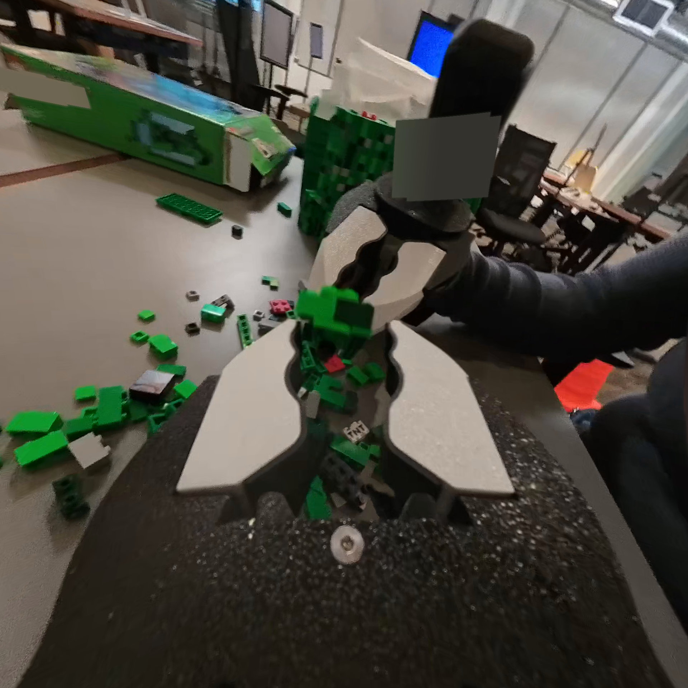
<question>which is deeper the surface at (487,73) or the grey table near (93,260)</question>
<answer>The grey table near (93,260) is further away.</answer>
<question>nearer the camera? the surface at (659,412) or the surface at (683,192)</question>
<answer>The surface at (659,412) sits closer.</answer>
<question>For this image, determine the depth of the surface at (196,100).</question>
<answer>Maybe 44.0 centimeters.</answer>
